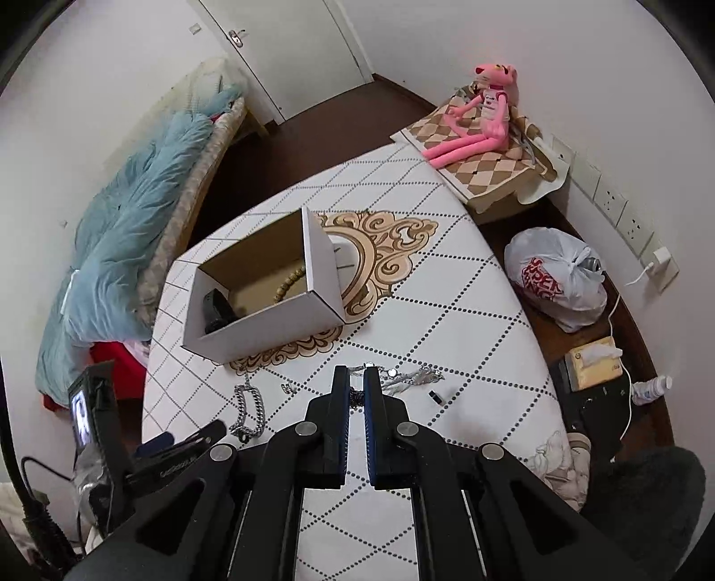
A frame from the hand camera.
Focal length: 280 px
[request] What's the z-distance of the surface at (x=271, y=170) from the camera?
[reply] Roughly 60.7 in.
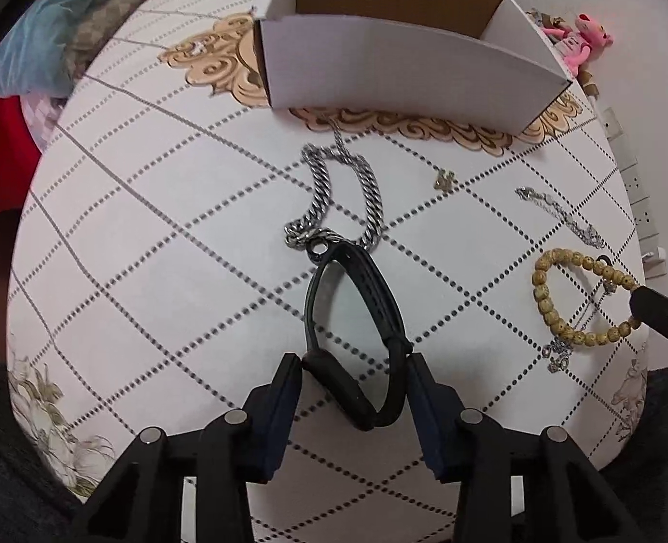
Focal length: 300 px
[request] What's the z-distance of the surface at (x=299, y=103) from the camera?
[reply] Roughly 6.3 in.
